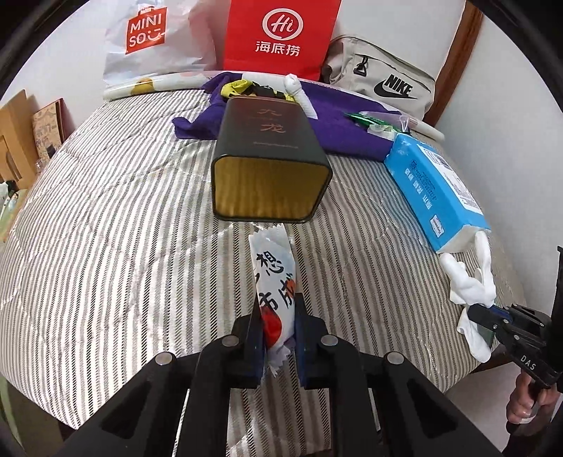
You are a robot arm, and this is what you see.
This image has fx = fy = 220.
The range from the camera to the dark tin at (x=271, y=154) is 12.4 centimetres.
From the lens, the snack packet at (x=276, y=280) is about 10.1 centimetres away.
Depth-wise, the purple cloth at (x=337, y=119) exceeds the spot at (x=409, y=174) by 9.7 centimetres.
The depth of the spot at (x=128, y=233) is 14.5 centimetres.
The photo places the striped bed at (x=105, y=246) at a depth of 13.5 centimetres.
